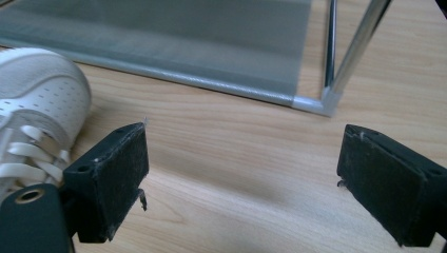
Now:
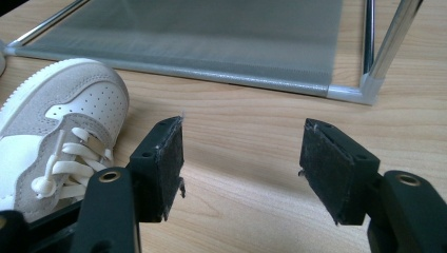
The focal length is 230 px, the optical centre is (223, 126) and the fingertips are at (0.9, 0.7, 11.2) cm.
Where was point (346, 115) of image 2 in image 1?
[308, 125]
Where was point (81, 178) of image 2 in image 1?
[30, 182]
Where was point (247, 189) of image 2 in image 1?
[213, 194]
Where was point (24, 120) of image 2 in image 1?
out of view
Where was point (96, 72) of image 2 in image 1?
[54, 65]
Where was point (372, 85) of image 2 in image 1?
[332, 99]
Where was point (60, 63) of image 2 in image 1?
[11, 52]
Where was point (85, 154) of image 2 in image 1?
[37, 155]
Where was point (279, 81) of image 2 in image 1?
[248, 89]
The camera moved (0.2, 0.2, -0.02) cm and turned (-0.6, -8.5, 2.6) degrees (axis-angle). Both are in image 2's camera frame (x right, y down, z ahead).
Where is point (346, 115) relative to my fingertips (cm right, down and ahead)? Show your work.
Same point in image 1: (308, 125)
Lens distortion: small
Without the rotation = (308, 125) rotated by (0.6, 8.5, -2.6) degrees = (349, 117)
Parallax in x = 349 - 346 = 3 px, too small to triangulate
Estimated depth: about 17.9 cm
Right of the camera = (x - centre x) * depth / focal length = (346 - 223) * 17.9 / 230 = 9.6 cm
Down from the camera = (y - centre y) * depth / focal length = (115 - 126) * 17.9 / 230 = -0.9 cm
Offset = (right, down, depth) - fingertips = (9.6, -0.9, 17.9) - (0.9, 0.7, 11.2) = (8.7, -1.6, 6.7) cm
Between the fingers? no
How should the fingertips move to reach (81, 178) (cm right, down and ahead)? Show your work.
Same point in image 1: (30, 182)
Lens distortion: small
Without the rotation = (30, 182) rotated by (0.6, 8.5, -2.6) degrees = (85, 181)
Parallax in x = 85 - 81 = 4 px, too small to triangulate
Estimated depth: about 13.5 cm
Right of the camera = (x - centre x) * depth / focal length = (81 - 223) * 13.5 / 230 = -8.3 cm
Down from the camera = (y - centre y) * depth / focal length = (178 - 126) * 13.5 / 230 = 3.1 cm
Offset = (right, down, depth) - fingertips = (-8.3, 3.1, 13.5) - (0.9, 0.7, 11.2) = (-9.2, 2.4, 2.3) cm
Between the fingers? no
